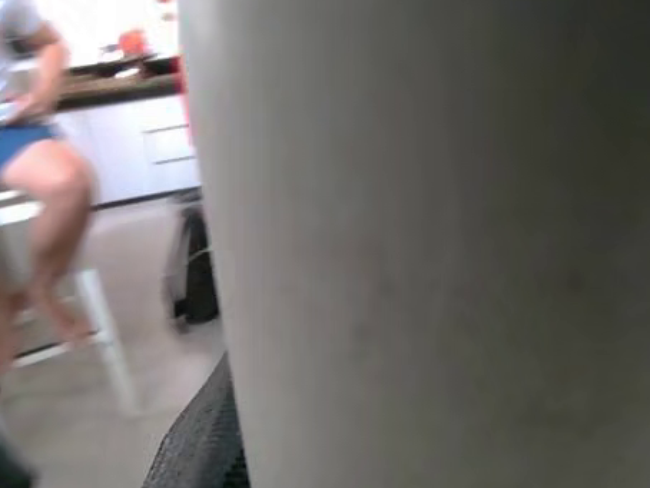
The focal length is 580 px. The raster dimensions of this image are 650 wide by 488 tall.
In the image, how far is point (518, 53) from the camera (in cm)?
4.1

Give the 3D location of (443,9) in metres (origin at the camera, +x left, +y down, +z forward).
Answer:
(-0.009, -0.017, 0.042)

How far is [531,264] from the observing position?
0.046 metres

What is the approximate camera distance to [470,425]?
0.053 meters

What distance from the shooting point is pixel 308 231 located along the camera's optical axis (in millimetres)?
52

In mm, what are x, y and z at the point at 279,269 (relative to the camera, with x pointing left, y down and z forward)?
(4, 3, 56)

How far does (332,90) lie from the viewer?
0.152 feet

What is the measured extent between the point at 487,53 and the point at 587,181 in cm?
1.2

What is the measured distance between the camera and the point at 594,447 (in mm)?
52

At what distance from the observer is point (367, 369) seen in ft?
0.178

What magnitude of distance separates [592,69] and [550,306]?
1.9 cm

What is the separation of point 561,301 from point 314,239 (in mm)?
22

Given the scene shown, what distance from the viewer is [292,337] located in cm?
5.7

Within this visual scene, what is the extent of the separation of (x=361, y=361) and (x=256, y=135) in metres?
0.023

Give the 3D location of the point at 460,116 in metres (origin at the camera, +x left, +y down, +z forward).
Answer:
(-0.010, -0.010, 0.043)

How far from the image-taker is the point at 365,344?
0.053m
